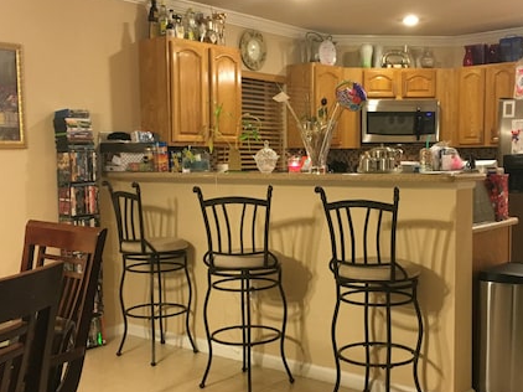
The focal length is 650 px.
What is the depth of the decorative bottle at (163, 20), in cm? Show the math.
Edge pixels: (161, 2), (161, 35)
Actual span ≈ 24.4 cm
Span in the image = 35 − 2 = 33 px
Depth = focal length × actual span ÷ span in the image = 650 × 24.4 ÷ 33 = 480.6 cm
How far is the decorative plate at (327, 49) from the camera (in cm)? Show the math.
Edge pixels: (327, 37), (327, 65)
Actual span ≈ 27.8 cm
Span in the image = 65 − 37 = 28 px
Depth = focal length × actual span ÷ span in the image = 650 × 27.8 ÷ 28 = 645.4 cm
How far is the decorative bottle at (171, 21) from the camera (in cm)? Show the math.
Edge pixels: (169, 9), (172, 37)
Actual span ≈ 20.8 cm
Span in the image = √((172 − 169)² + (37 − 9)²) = 28 px
Depth = focal length × actual span ÷ span in the image = 650 × 20.8 ÷ 28 = 482.9 cm
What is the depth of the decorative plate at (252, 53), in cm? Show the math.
Edge pixels: (252, 29), (252, 71)
Actual span ≈ 37.4 cm
Span in the image = 71 − 29 = 42 px
Depth = focal length × actual span ÷ span in the image = 650 × 37.4 ÷ 42 = 578.8 cm
